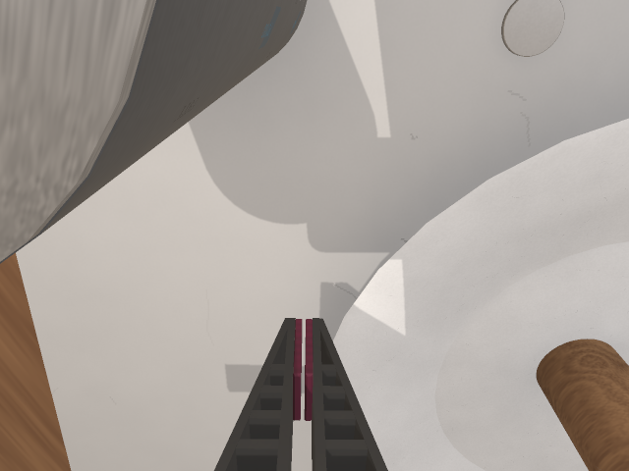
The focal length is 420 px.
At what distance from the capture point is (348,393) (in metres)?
0.087

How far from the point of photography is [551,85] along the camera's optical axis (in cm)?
13.9

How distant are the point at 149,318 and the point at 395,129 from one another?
13.2cm

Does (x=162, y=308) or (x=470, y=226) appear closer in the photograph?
(x=470, y=226)

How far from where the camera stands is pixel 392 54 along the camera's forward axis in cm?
13.6

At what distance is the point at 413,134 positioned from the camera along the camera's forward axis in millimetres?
148

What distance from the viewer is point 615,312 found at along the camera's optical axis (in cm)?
17.6

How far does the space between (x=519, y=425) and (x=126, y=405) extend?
19.7 cm

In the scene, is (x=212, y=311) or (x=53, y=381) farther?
(x=53, y=381)

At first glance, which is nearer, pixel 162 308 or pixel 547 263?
pixel 547 263

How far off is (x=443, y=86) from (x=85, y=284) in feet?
0.532

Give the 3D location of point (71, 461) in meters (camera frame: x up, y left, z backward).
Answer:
(-0.127, 0.136, -0.236)

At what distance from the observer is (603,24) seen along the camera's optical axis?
0.429 ft

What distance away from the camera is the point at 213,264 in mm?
174

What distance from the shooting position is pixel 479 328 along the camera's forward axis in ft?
0.595

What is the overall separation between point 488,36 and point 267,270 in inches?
4.53

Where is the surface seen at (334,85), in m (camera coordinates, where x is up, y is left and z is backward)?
(0.050, -0.007, -0.141)
